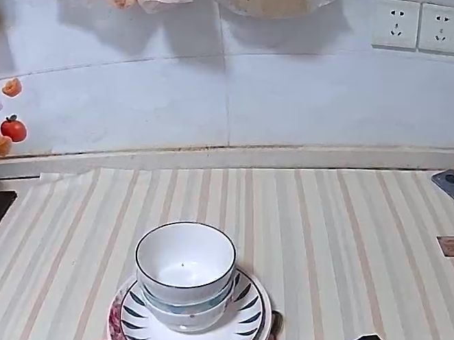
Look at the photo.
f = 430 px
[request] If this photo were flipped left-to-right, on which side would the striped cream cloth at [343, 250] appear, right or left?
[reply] Left
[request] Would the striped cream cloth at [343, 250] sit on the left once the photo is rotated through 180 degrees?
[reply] Yes
